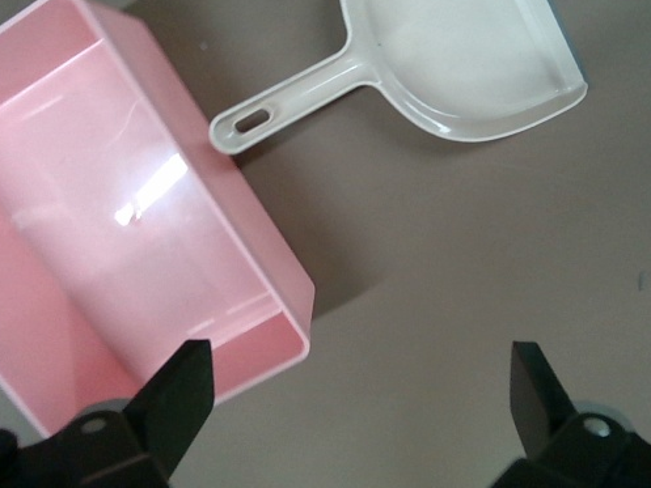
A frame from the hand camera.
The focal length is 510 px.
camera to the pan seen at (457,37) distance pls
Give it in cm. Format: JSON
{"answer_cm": 44.6}
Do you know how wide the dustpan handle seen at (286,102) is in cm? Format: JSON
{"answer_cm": 3.4}
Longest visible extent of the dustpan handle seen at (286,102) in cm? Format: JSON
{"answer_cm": 14.3}
